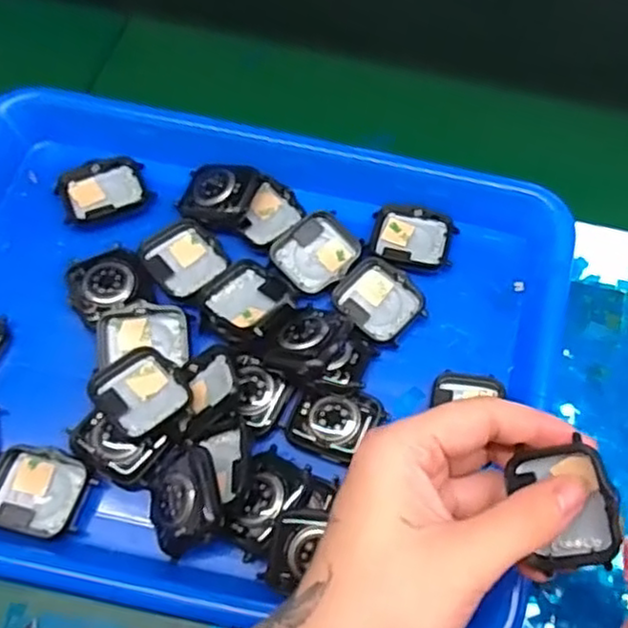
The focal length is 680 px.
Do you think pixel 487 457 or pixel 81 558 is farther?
pixel 81 558

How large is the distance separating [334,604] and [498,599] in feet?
0.334

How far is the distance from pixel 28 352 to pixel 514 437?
30.5 centimetres

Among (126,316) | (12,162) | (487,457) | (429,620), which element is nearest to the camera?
(429,620)

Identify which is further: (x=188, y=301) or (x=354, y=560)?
(x=188, y=301)

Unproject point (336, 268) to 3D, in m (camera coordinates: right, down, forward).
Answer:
(0.015, -0.023, 0.379)

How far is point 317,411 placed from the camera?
1.102ft

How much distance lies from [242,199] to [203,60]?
1498 millimetres

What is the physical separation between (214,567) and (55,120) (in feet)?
0.892

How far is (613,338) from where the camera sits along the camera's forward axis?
349mm

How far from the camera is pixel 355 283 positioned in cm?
37.0

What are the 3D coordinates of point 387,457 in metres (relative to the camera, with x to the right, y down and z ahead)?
(0.027, 0.052, 0.237)

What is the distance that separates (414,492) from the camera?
23.0 cm

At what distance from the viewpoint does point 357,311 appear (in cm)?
36.7

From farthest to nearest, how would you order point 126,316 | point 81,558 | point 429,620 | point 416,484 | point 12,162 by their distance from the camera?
1. point 12,162
2. point 126,316
3. point 81,558
4. point 416,484
5. point 429,620

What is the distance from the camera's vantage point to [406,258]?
375mm

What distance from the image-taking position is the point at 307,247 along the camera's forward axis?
0.383m

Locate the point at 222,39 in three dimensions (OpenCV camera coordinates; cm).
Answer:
(-20.1, -65.8, 175.9)

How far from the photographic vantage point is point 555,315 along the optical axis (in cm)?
33.3

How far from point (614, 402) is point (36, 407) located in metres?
0.327

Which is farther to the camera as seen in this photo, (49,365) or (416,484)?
(49,365)

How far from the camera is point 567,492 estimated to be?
0.755 feet

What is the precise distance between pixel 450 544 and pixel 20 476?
0.726 feet
